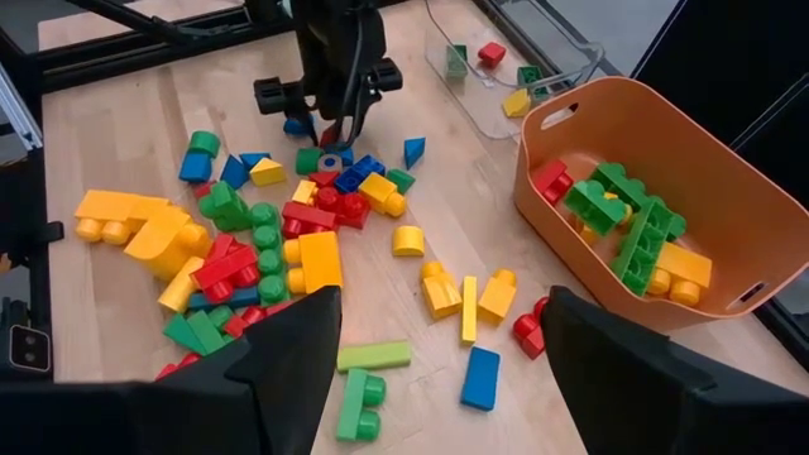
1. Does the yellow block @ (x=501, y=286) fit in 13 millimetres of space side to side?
no
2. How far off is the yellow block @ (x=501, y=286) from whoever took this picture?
447 millimetres
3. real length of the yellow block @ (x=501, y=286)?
62 millimetres
